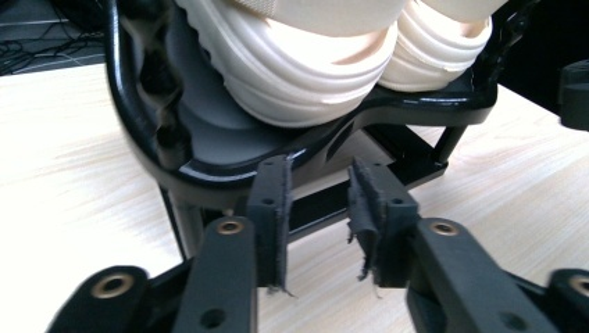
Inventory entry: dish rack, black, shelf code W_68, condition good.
Question: Is it the spot at pixel (413, 185) or the spot seen at (292, 63) that's closer to the camera?
Answer: spot seen at (292, 63)

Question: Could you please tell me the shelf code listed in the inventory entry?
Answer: The shelf code listed is W_68.

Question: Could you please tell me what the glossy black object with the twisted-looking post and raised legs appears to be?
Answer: It appears to be a black rack or stand.

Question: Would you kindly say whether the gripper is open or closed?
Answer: Partly open

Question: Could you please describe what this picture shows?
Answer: A black robot gripper with worn fingertips reaches toward a glossy black rack holding cream-coloured, rounded dishware on a light wood-grain surface.

